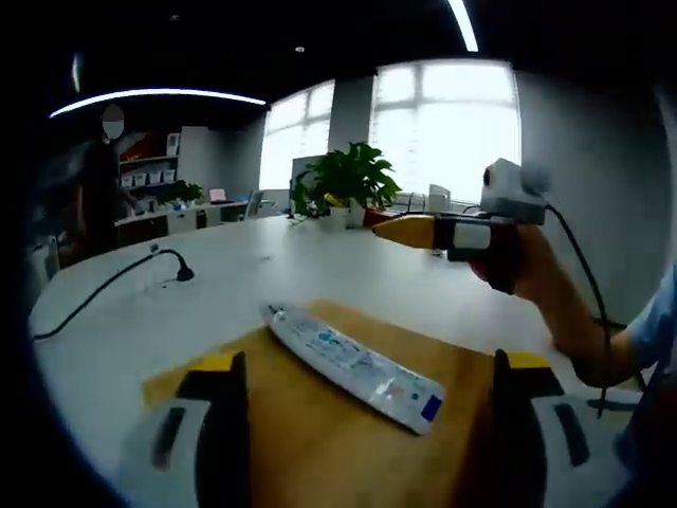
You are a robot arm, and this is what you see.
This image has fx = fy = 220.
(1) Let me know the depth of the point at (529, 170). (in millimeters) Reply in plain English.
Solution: The camera is separated from the point at (529, 170) by 158 millimeters.
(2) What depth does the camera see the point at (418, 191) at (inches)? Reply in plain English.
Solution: Seen from the camera, the point at (418, 191) lies at a depth of 91.7 inches.
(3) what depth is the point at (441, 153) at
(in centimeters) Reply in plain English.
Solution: In this image, the depth of the point at (441, 153) is roughly 208.1 centimeters.
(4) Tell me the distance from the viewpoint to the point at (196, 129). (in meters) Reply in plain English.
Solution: The estimated depth of the point at (196, 129) from the camera is 3.146 meters.
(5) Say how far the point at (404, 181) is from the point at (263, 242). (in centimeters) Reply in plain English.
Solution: Measured point to point, the point at (404, 181) and the point at (263, 242) are 211.0 centimeters apart.
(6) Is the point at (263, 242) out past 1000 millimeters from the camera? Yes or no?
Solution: no
